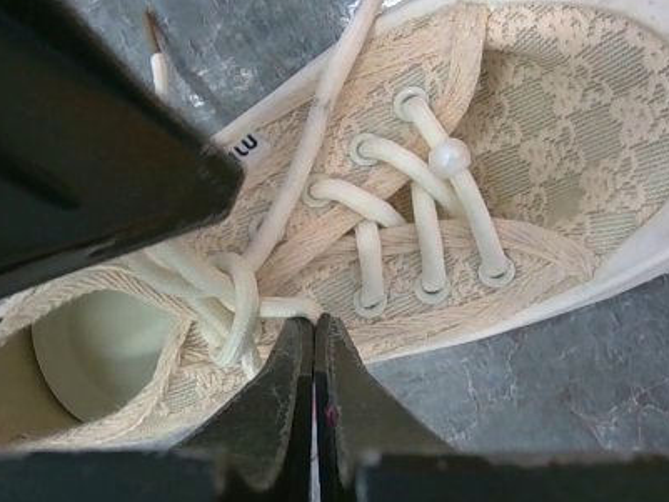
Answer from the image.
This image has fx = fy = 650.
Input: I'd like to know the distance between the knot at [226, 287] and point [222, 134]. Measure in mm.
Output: 50
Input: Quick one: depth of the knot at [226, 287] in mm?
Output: 148
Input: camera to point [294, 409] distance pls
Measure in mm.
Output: 94
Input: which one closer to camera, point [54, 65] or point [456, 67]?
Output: point [54, 65]
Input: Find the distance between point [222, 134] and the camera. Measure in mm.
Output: 177
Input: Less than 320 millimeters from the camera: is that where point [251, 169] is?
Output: Yes.
